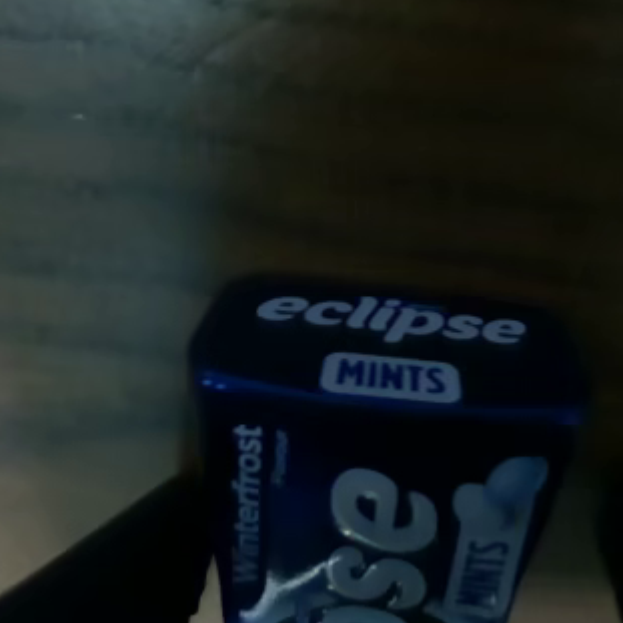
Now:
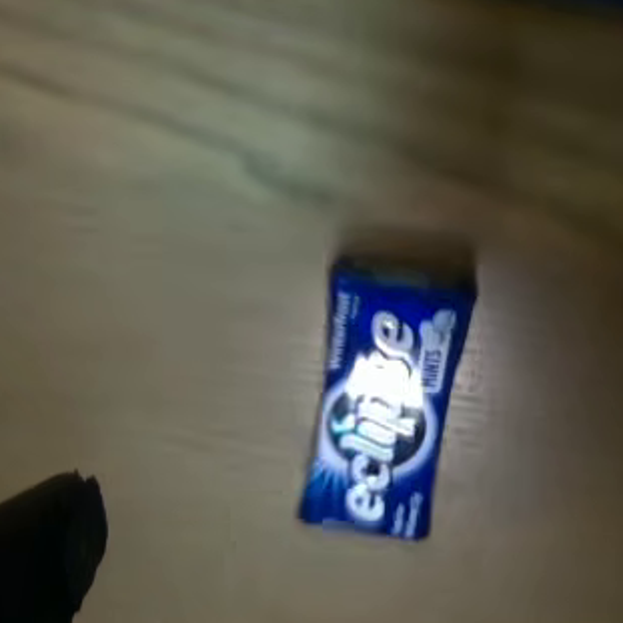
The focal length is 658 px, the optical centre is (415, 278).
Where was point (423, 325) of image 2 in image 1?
moved
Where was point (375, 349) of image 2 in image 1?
moved
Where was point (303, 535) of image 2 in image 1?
out of view
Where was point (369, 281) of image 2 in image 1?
moved
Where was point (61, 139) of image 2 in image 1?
out of view
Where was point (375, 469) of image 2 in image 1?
out of view
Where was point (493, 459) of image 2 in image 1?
out of view
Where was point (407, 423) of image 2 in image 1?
out of view
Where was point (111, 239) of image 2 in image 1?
out of view
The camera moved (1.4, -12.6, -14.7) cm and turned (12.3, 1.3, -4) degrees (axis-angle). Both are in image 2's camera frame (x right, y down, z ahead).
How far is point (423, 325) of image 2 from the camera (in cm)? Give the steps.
Match in image 1: it moved, so can't triangulate
Depth by eye ≈ 16.6 cm
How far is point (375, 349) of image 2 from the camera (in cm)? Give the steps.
Match in image 1: it moved, so can't triangulate
Depth by eye ≈ 16.7 cm
